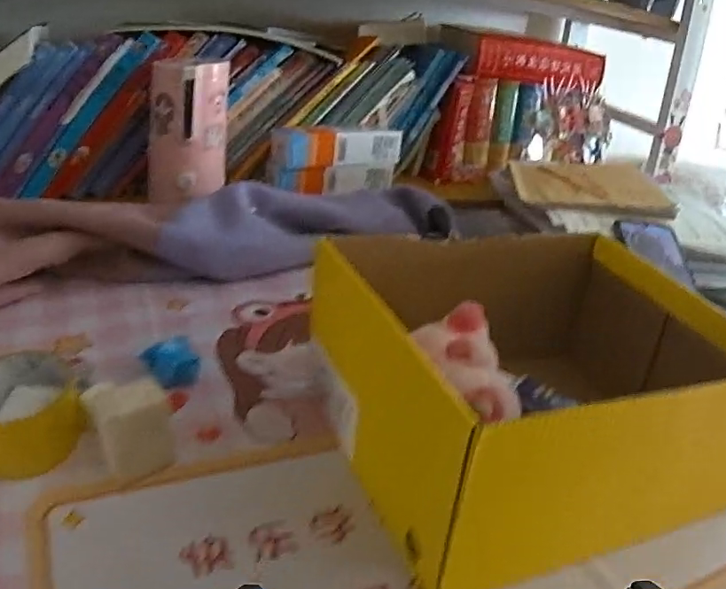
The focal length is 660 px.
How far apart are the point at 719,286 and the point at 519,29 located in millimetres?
573

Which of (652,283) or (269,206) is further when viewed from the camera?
(269,206)

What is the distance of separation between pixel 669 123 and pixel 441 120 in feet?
1.07

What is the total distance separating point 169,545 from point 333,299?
0.18 meters

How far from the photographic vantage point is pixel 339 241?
44.5 centimetres

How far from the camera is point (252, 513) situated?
0.37 meters

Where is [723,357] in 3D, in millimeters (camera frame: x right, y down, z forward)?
(242, 35, 400)

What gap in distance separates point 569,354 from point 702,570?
0.25m

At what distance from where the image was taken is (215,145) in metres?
0.70

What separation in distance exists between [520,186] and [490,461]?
20.07 inches

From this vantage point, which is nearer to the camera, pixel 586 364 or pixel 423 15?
pixel 586 364

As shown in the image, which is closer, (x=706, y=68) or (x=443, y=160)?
(x=443, y=160)

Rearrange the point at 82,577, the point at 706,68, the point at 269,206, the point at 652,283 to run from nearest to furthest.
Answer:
the point at 82,577, the point at 652,283, the point at 269,206, the point at 706,68

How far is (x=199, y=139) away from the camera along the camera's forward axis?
0.68 meters

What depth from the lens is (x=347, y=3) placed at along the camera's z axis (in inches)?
35.24

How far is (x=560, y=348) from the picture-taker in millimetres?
559

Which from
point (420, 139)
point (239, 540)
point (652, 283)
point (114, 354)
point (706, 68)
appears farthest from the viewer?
point (706, 68)

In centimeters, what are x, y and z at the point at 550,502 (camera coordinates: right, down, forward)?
(9.1, 10.1, 30.3)

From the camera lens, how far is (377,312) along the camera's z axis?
13.84 inches

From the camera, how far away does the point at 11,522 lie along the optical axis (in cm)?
33.9

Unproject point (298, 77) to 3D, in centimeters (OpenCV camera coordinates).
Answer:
(-8.2, -26.6, 77.6)

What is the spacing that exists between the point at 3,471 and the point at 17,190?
17.39 inches

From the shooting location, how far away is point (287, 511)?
37.1cm
